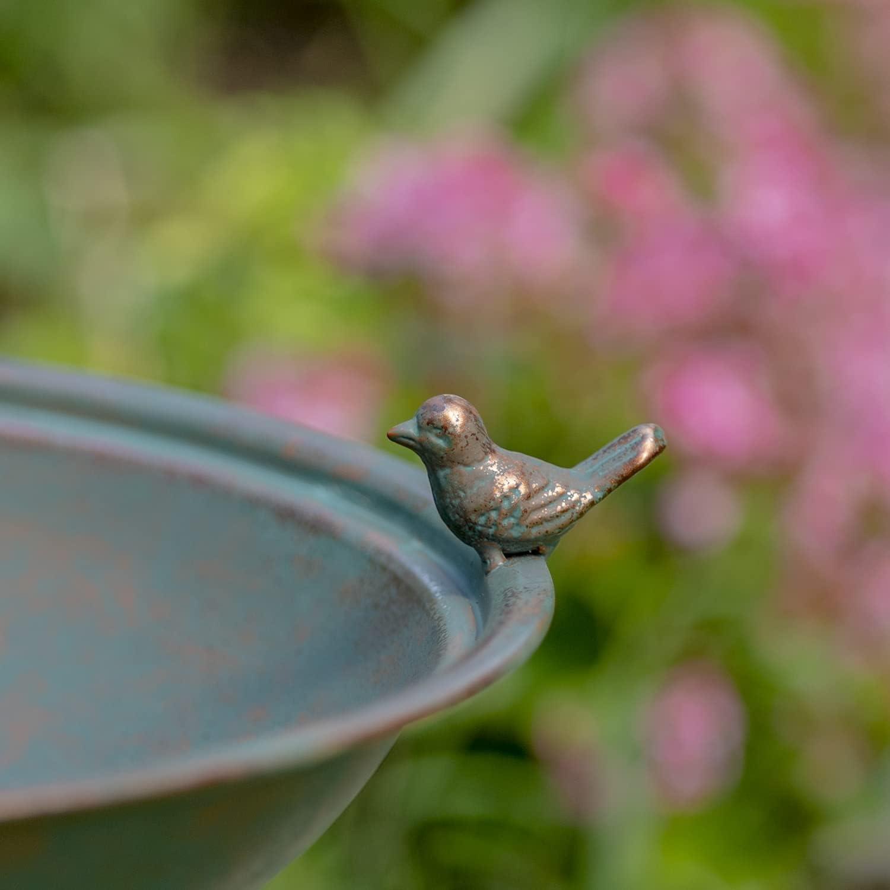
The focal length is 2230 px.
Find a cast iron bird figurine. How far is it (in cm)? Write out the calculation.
Pixel: (512, 480)
Opposite edges: (389, 438), (629, 478)
Span in pixels = √((629 - 389)² + (478 - 438)²) = 243 px
True span ≈ 6.4 cm
Depth = focal length × true span / span in pixels = 2230 × 6.4 / 243 = 58.7 cm
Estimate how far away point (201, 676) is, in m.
0.575
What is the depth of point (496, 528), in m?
0.562
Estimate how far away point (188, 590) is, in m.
0.586
